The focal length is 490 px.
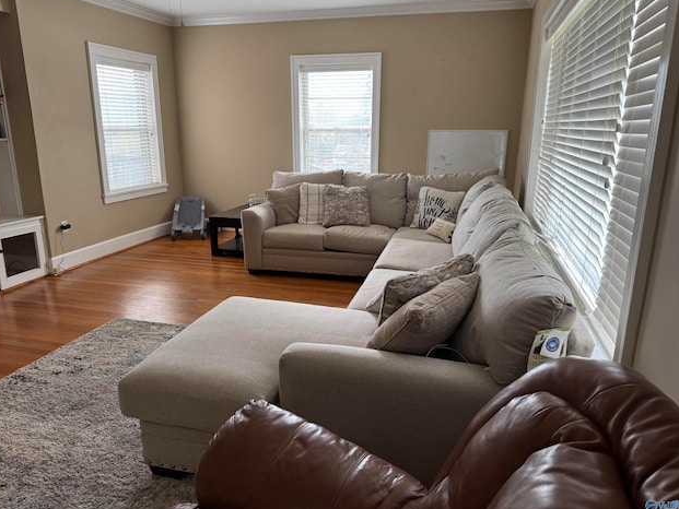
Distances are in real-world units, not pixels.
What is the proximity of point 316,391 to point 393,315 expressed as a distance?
1.26 feet

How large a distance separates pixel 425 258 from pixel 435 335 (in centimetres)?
177

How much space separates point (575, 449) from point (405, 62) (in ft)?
16.5

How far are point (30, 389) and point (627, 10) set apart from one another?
3.07 metres

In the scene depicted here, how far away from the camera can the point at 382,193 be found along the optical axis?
4.55 meters

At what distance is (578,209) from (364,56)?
12.3 ft

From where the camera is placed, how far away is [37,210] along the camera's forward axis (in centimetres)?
426

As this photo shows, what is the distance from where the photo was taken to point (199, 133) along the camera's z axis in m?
5.98

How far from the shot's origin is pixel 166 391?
1738 millimetres

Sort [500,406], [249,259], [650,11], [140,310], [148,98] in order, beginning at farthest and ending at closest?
[148,98] > [249,259] > [140,310] > [650,11] > [500,406]

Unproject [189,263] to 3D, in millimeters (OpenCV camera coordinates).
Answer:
(-1470, 91, 4779)

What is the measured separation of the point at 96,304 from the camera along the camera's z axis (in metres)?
3.68

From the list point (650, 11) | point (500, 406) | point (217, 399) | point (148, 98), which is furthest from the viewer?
point (148, 98)

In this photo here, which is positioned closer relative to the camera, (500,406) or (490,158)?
(500,406)

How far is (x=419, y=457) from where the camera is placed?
1.57 m

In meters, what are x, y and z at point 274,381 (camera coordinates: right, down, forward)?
(-0.23, 0.46, 1.77)

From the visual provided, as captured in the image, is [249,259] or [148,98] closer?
[249,259]

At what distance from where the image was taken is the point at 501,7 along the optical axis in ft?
15.7

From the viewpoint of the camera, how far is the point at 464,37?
497 centimetres

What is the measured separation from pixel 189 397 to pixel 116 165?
13.6 feet

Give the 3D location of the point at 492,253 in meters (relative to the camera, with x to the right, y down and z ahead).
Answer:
(0.63, 0.00, 2.02)

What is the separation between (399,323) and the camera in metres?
1.63

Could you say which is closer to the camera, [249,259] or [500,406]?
[500,406]
